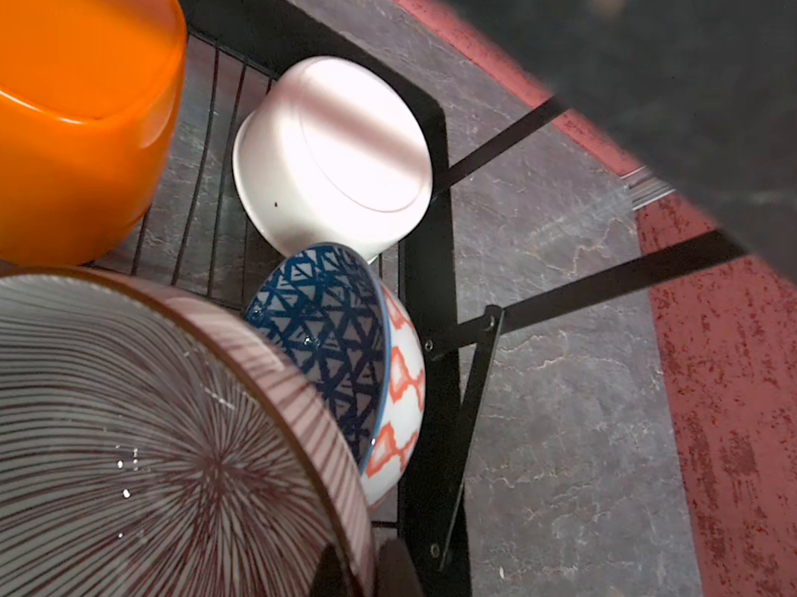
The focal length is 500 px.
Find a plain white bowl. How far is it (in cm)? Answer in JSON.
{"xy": [331, 149], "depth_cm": 24.9}
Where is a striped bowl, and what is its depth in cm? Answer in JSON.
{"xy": [112, 472], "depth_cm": 13.5}
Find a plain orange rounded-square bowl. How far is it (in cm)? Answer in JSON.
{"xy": [7, 43], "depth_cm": 14.8}
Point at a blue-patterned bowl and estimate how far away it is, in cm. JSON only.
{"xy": [316, 310], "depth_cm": 25.0}
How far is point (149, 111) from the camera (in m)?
0.17
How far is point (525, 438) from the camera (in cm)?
38.7
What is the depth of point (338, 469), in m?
0.08
